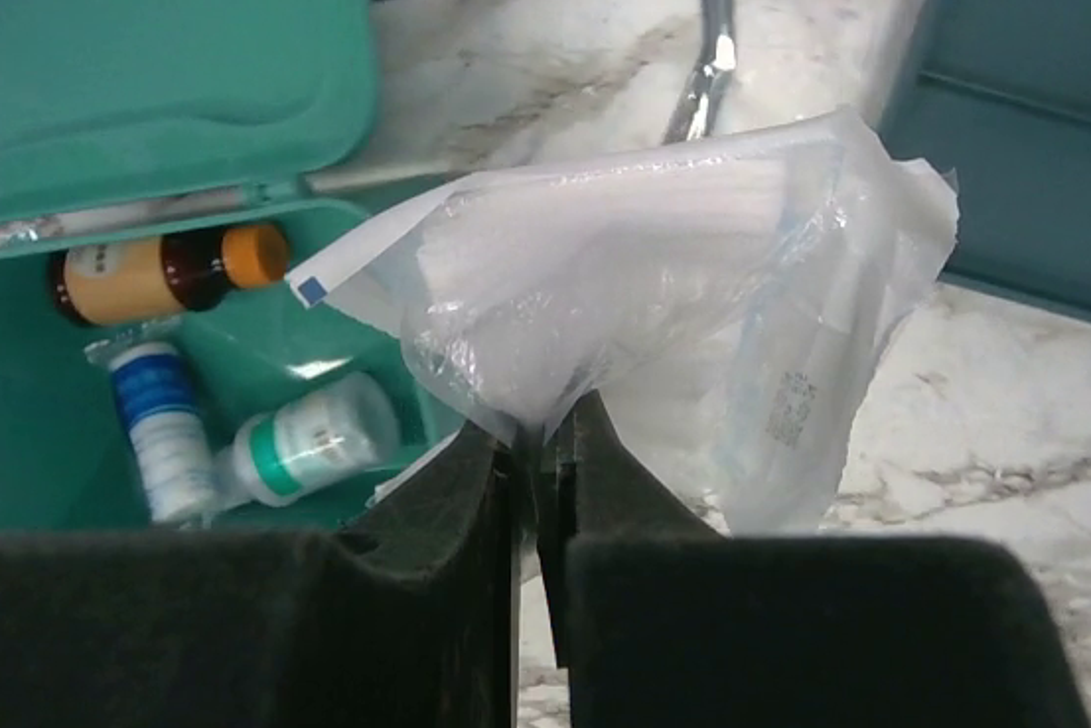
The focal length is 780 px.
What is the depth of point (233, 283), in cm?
34.9
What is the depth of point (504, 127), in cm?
35.6
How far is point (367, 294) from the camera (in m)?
0.135
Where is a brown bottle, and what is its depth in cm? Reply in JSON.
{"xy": [172, 273], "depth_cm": 34.1}
